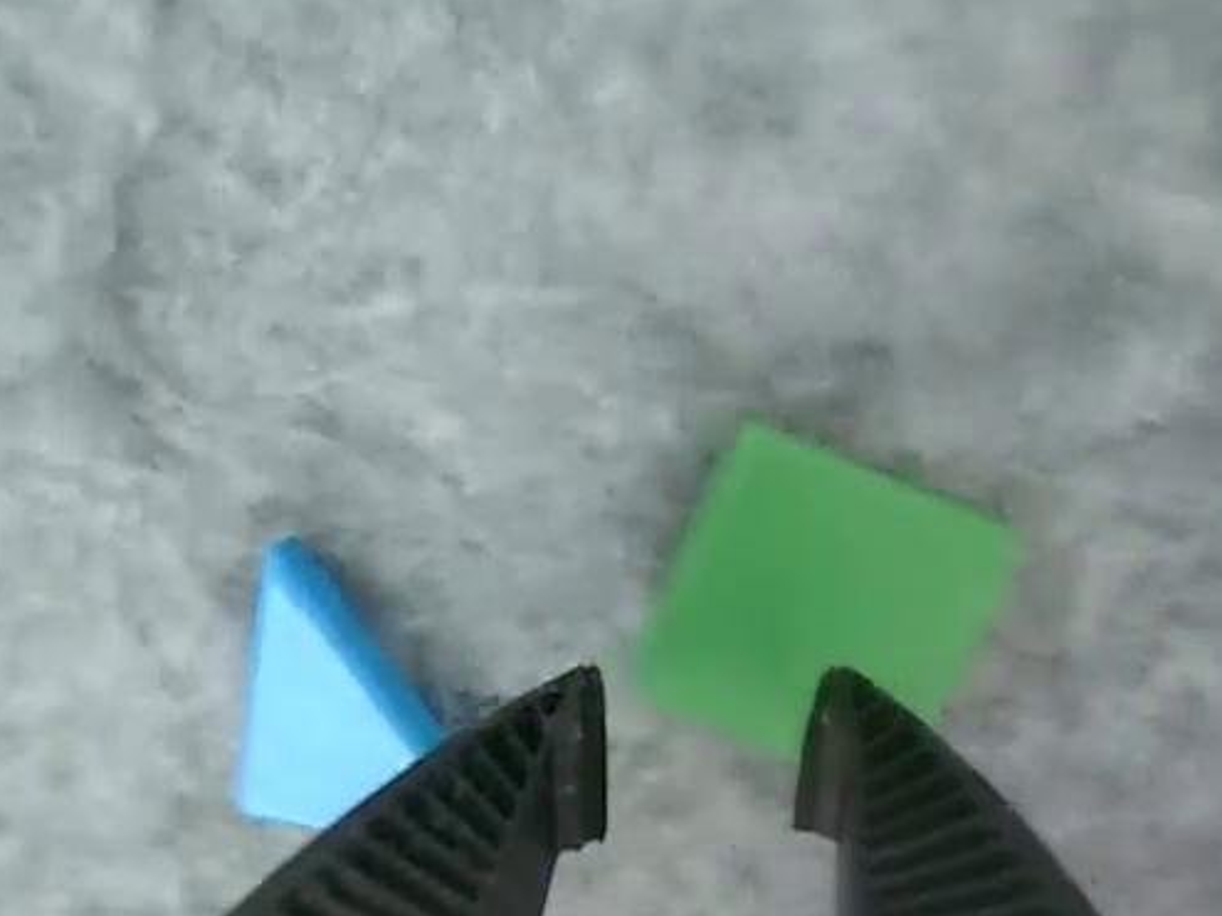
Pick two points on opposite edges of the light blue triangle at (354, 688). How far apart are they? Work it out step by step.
True size ≈ 2.2 cm
Opposite edges: (248, 677), (432, 697)
Size in pixels = √((432 − 248)² + (697 − 677)²) = 185 px
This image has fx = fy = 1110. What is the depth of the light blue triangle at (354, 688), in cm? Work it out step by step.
Distance = focal length × true size / size in pixels = 1110 × 2.2 / 185 = 13.2 cm
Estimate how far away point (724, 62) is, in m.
0.122
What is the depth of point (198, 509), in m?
0.133
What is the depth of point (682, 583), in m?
0.129
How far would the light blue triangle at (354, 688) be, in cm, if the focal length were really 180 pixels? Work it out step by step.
Distance = focal length × true size / size in pixels = 180 × 2.2 / 185 = 2.1 cm
